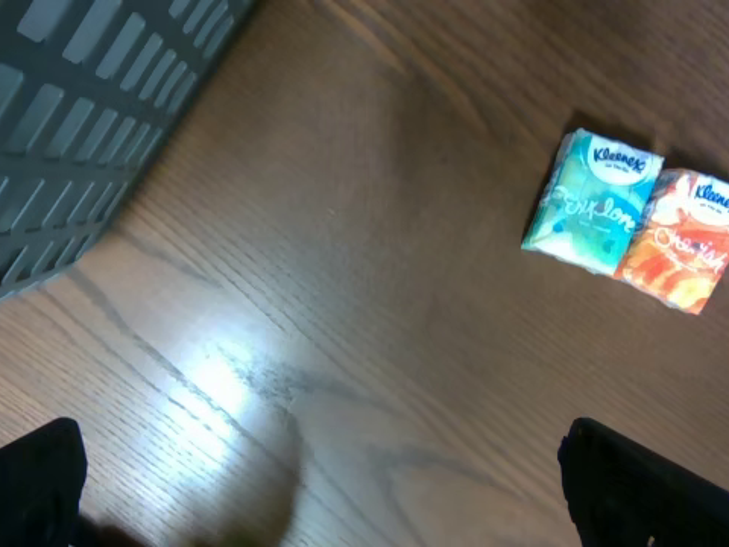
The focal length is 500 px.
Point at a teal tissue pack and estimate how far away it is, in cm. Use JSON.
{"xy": [582, 230], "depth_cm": 28.4}
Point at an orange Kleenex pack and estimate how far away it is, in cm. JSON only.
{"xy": [700, 213], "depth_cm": 27.8}
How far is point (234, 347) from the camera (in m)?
0.336
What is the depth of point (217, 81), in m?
0.320
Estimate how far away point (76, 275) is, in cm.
33.9
